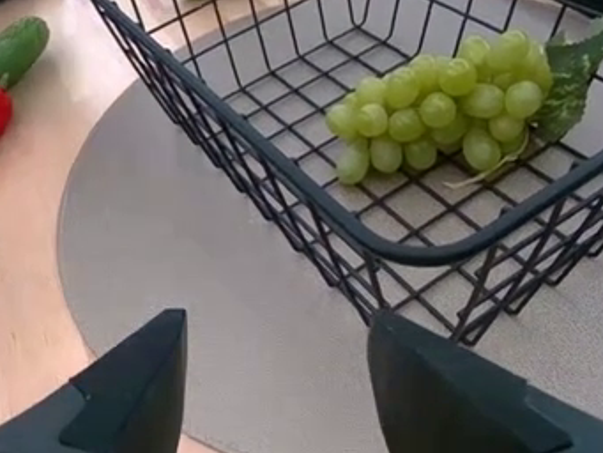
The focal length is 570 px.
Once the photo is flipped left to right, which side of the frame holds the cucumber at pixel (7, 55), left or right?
right

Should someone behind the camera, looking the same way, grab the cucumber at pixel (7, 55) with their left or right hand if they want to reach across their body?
right

